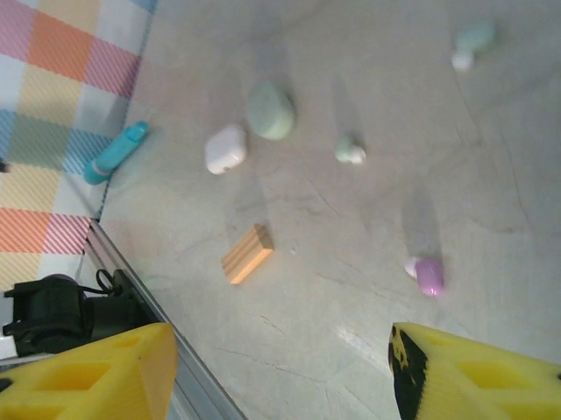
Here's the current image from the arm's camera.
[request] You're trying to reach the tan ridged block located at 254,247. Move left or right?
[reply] Left.
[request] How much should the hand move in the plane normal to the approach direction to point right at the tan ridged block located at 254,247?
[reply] Left 22 mm and down 96 mm.
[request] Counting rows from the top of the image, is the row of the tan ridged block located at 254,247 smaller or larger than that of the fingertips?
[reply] Smaller.
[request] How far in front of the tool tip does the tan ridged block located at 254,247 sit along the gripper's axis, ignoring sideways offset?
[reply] About 200 mm.
